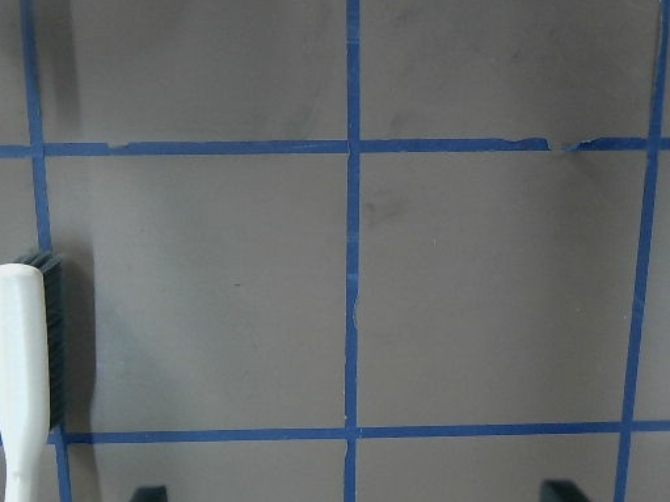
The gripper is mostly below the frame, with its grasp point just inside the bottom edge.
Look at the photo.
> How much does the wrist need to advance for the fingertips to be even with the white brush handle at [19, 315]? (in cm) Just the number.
27.5
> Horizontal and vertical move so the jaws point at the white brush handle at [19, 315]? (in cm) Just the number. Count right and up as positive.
(-21.8, 0.5)
